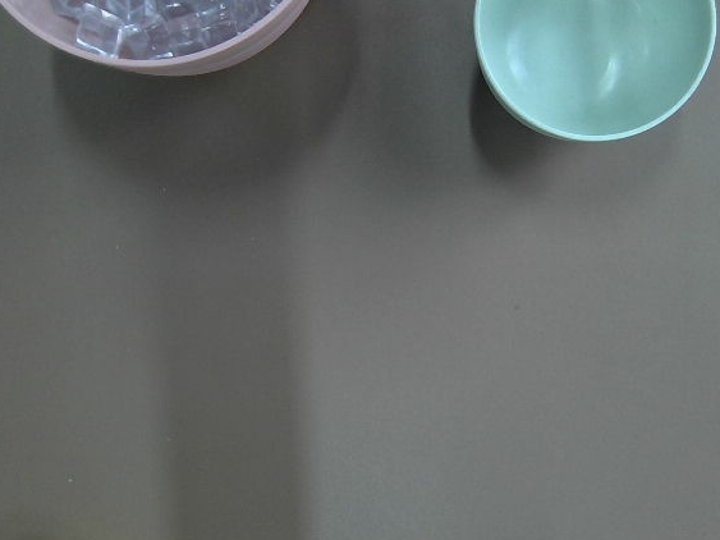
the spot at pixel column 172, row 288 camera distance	15.5 inches
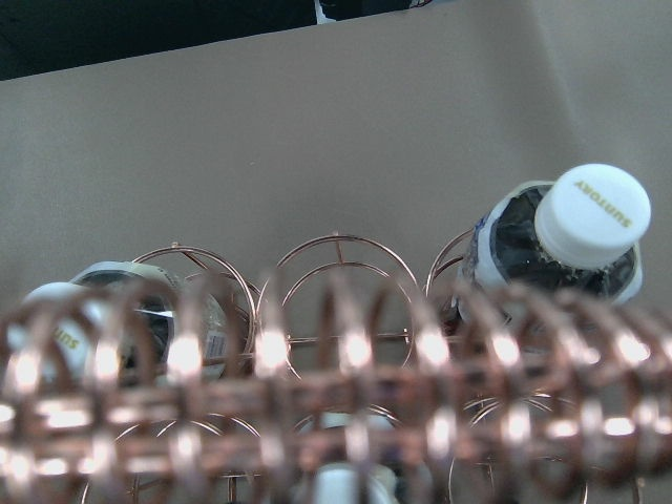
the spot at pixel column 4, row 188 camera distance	16.1 inches
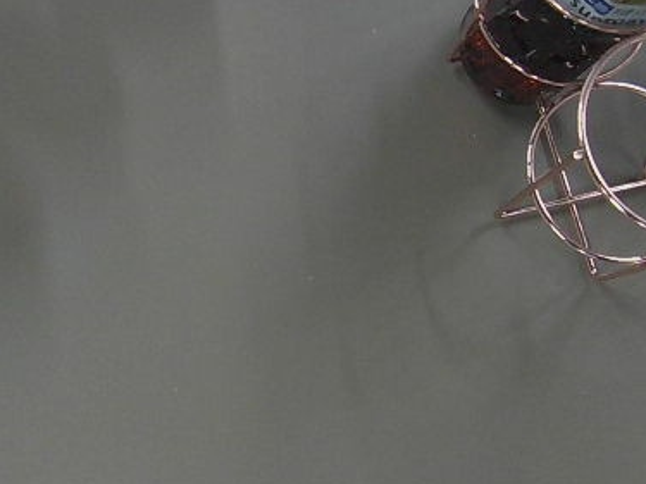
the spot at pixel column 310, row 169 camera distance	16.5 inches
